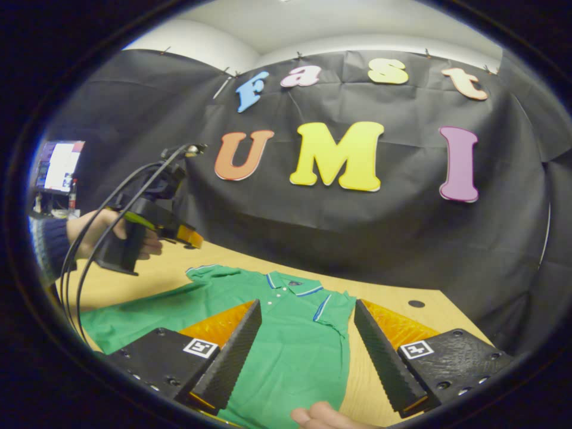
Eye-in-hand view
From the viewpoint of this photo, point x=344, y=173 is 0.654 m away.
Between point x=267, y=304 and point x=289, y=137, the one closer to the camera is point x=267, y=304.
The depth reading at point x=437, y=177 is 0.475 m.
